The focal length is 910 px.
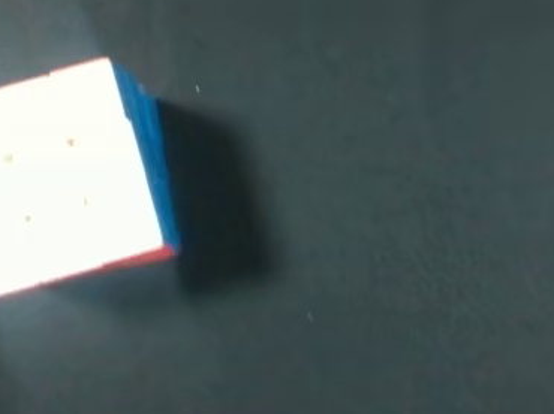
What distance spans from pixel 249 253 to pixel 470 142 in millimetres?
90

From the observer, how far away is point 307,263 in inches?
12.95

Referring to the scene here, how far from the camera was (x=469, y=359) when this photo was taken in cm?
32.6

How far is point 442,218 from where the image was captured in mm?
329

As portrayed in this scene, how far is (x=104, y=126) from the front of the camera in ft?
0.89

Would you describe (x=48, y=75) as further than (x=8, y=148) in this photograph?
Yes

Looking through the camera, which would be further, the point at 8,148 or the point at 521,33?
the point at 521,33

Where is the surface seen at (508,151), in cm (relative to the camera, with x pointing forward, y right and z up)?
(33.1, 8.4, 2.0)

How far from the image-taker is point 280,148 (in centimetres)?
33.2

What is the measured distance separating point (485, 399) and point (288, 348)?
0.07m

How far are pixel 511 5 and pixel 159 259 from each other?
158 mm

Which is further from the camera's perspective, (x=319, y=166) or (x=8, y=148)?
(x=319, y=166)

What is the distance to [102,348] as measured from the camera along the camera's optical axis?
0.33 m

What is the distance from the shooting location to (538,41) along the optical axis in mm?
333

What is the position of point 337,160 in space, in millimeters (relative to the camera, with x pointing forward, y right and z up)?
(331, 22, 17)

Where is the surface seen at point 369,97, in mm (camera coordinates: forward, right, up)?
(332, 34, 40)

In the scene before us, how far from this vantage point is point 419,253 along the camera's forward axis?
0.33 m

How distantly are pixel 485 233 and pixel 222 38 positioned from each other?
12.0 cm

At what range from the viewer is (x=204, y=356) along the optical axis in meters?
0.33

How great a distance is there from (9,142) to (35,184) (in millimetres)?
14

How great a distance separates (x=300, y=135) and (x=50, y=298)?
10.7 centimetres
